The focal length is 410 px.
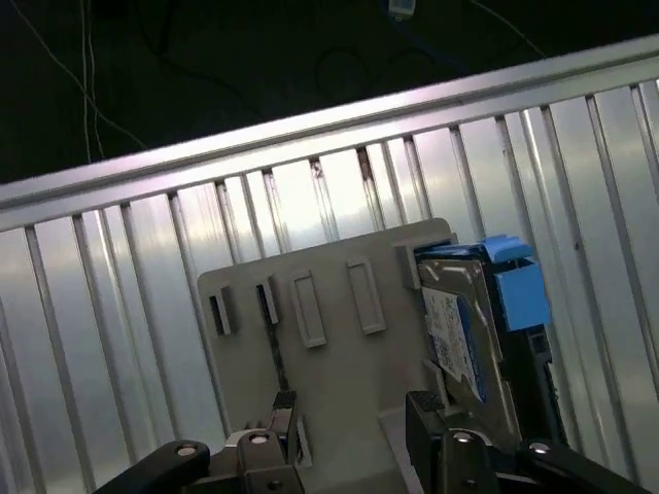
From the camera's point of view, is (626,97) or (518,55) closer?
(626,97)

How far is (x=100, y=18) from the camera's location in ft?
3.818

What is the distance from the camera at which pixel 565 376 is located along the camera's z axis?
33.8 cm

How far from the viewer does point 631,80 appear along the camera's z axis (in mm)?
341

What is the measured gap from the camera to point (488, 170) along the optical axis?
1.115 feet

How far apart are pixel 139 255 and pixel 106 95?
1.064 m

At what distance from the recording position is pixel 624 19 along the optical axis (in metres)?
1.182

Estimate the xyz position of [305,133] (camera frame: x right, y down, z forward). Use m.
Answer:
(-0.018, -0.098, 0.340)

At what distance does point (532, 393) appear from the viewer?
0.592 ft

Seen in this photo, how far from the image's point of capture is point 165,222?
33.3cm

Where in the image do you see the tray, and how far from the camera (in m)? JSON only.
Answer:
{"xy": [335, 360], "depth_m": 0.325}

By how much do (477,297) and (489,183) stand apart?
0.178m

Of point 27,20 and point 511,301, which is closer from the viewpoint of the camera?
point 511,301

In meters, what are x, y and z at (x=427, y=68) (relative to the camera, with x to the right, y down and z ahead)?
(0.289, -0.524, 1.164)

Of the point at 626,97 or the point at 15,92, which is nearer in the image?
the point at 626,97

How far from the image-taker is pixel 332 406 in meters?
0.325

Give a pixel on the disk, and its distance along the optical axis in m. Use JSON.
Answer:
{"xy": [463, 320], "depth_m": 0.218}

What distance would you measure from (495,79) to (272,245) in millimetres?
232

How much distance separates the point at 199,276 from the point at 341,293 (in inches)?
4.57
